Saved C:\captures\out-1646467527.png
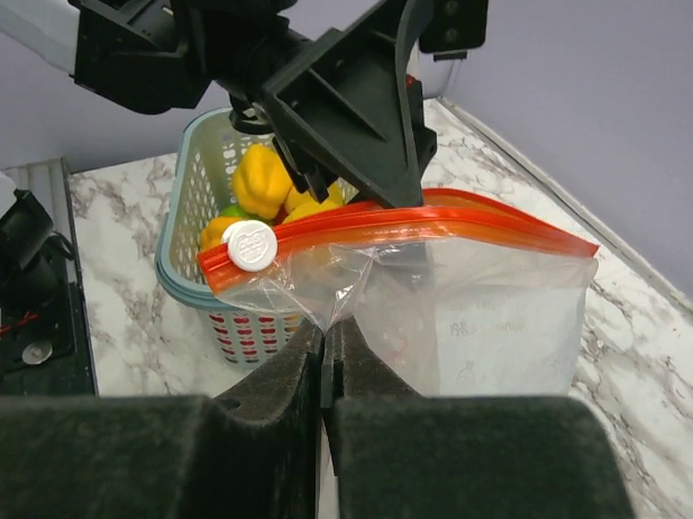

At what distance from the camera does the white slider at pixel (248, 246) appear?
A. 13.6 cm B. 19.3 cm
A.
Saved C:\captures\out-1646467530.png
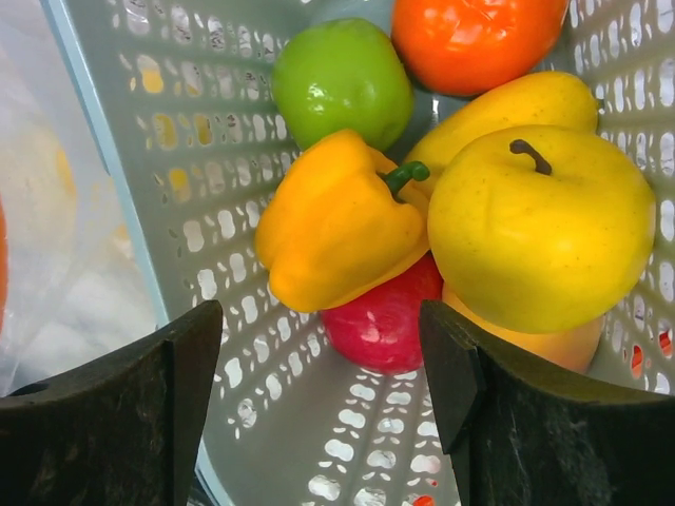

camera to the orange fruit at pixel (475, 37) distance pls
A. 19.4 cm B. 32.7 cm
A.
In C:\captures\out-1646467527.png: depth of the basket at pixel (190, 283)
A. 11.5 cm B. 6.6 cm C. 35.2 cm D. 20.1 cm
C.
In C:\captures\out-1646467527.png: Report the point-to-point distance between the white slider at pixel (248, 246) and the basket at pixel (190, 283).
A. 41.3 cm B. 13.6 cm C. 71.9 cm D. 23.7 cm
D.
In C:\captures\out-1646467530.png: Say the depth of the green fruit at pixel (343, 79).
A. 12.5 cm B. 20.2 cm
B.
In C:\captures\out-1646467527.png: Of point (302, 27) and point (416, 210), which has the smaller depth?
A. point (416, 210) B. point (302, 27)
A.
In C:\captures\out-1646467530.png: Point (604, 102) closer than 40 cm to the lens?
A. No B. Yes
B.
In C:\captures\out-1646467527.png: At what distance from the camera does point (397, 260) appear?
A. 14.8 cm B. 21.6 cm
A.
